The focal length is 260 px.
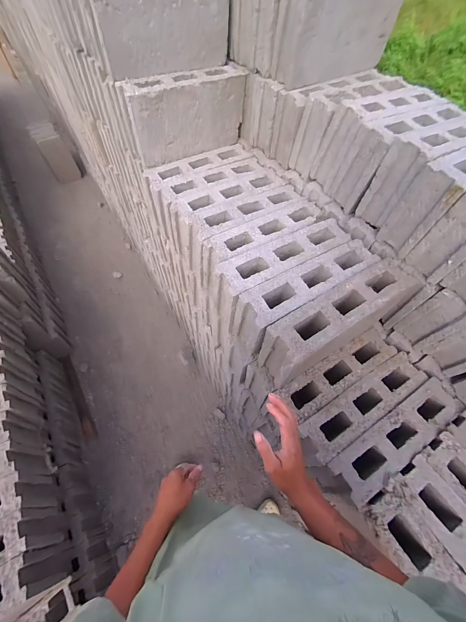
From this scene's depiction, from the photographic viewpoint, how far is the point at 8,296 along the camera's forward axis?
3.747 feet

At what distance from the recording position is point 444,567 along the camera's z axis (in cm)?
49.6

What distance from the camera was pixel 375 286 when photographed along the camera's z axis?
709 mm

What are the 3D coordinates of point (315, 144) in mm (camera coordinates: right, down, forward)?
(245, -492, 769)

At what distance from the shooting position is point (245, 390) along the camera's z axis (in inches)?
35.32

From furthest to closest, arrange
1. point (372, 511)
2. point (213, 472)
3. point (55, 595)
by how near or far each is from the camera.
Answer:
point (213, 472) > point (55, 595) > point (372, 511)

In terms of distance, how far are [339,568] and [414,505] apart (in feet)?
1.462

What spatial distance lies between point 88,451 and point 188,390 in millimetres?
561

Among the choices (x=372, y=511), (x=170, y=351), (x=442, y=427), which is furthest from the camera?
(x=170, y=351)

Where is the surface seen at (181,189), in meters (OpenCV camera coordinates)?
(-0.161, -0.382, 0.816)

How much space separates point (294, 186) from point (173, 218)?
409mm

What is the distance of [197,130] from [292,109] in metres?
0.316

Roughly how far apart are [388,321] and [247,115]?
864 millimetres

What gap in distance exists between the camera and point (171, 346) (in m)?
1.645

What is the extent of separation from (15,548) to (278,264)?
957mm

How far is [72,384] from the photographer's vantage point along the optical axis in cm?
149.4

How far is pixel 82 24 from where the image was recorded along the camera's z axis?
756 millimetres

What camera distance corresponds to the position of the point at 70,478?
1.083 meters

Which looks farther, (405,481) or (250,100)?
(250,100)

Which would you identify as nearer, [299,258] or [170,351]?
[299,258]

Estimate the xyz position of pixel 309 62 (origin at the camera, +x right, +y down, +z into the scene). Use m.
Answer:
(0.216, -0.703, 0.737)

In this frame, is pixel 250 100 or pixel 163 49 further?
pixel 250 100

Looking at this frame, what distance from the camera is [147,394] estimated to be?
4.904 ft
